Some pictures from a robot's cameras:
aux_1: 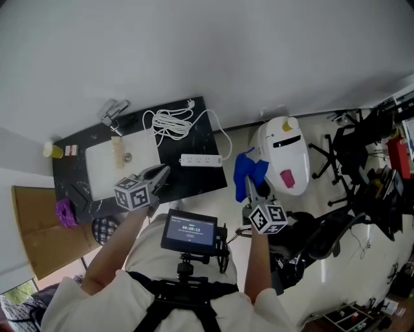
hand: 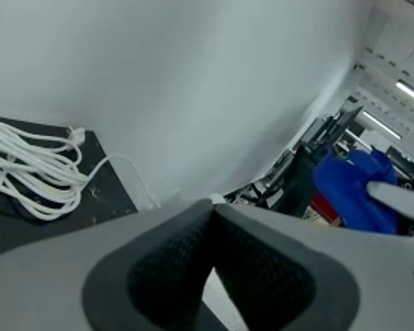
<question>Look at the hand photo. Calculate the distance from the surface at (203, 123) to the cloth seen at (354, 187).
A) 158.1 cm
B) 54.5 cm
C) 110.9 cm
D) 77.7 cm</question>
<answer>C) 110.9 cm</answer>
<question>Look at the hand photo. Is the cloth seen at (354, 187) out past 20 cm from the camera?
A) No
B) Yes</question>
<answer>B) Yes</answer>
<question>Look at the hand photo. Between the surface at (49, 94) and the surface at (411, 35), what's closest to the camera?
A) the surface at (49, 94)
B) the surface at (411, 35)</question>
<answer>A) the surface at (49, 94)</answer>
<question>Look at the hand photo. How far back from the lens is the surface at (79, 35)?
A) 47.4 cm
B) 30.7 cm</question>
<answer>A) 47.4 cm</answer>
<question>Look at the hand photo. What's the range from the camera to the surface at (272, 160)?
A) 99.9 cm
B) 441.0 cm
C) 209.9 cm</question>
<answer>B) 441.0 cm</answer>
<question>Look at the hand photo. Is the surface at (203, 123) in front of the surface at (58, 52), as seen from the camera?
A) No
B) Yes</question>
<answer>A) No</answer>
